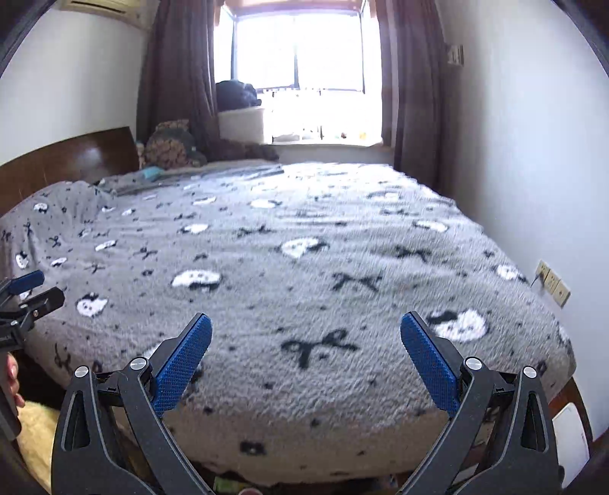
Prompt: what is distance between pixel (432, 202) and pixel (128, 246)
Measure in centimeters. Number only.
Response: 97.4

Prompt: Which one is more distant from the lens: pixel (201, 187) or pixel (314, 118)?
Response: pixel (314, 118)

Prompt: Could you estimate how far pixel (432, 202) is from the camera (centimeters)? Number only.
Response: 74.0

